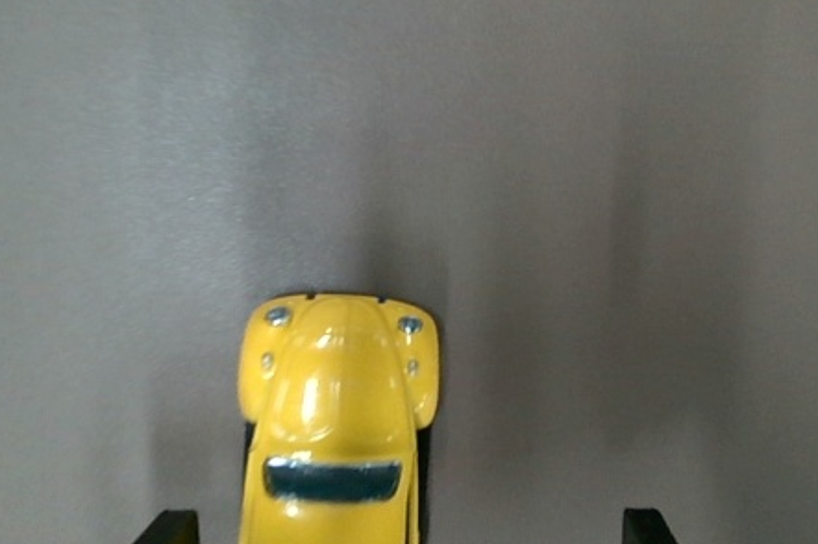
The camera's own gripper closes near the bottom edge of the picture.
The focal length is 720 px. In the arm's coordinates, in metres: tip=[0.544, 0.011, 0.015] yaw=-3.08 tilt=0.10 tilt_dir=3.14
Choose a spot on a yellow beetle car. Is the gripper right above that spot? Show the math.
Yellow beetle car: at (337, 370)
Spot straight below the gripper: (412, 525)
Error right in the image ≈ -0.016 m
Error up in the image ≈ 0.036 m
Image right, in the arm's axes = (cos(yaw), sin(yaw)) = (cos(-3.08), sin(-3.08)) = (-0.998, -0.062)
Image up, in the arm's axes = (-sin(yaw), cos(yaw)) = (0.062, -0.998)
Move = error right × image right + error up × image up = -0.016 × (-0.998, -0.062) + 0.036 × (0.062, -0.998) = (0.018, -0.035) m
Goal = tip + move = (0.544, 0.011) + (0.018, -0.035) = (0.562, -0.024) m
Length of the move = √(0.018² + (-0.035)²) = 0.039 m
Lined up (within 0.02 m)? 0.039 ≥ 0.02, so no
